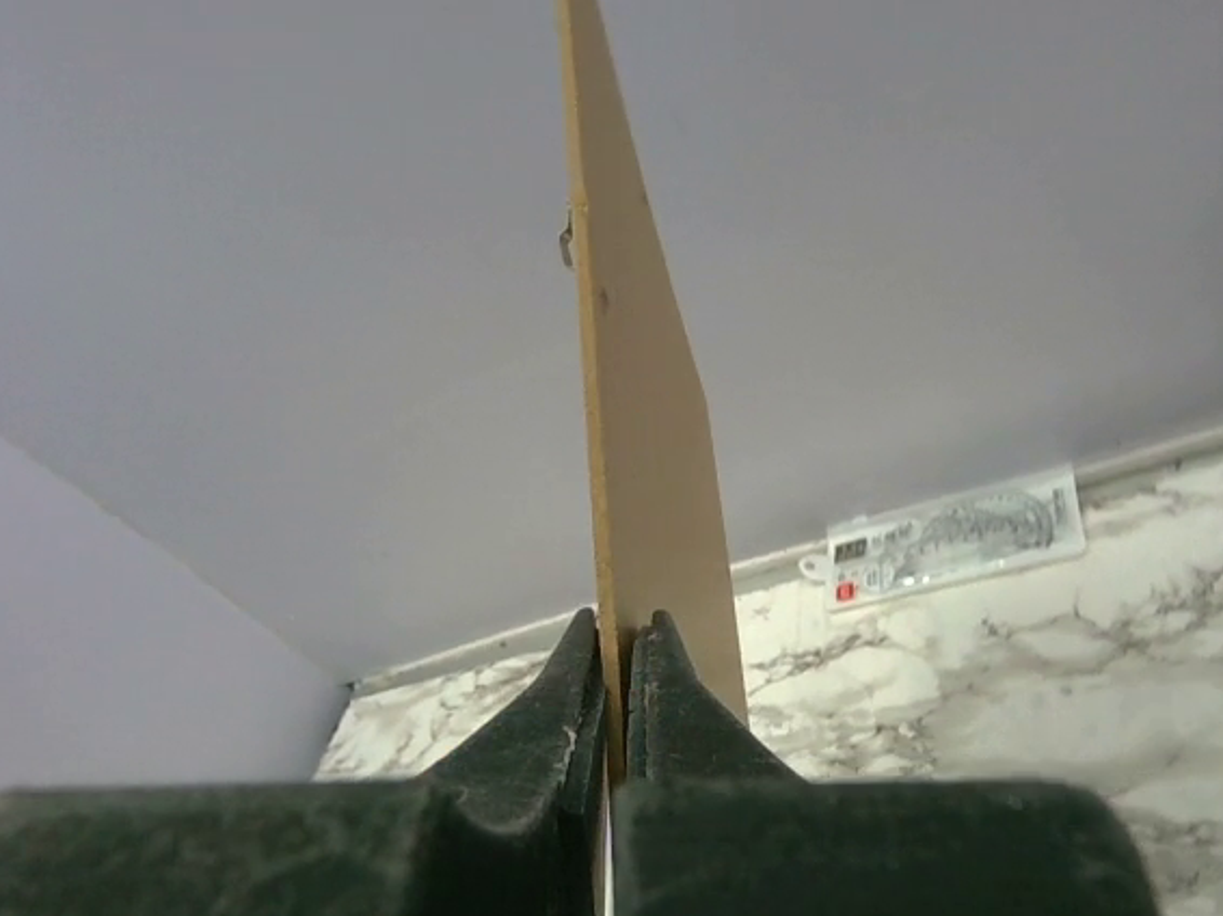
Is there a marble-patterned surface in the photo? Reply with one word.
Yes

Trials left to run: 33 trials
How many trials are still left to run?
33 trials

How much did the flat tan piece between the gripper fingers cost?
The photo doesn't show what it cost, so I can't tell.

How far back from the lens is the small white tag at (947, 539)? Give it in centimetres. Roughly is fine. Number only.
58

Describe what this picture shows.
Dark gripper fingers hold a long, flat tan piece in front of a plain grey surface, with a marble-patterned surface and a white printed item with a small hanging hole nearby.

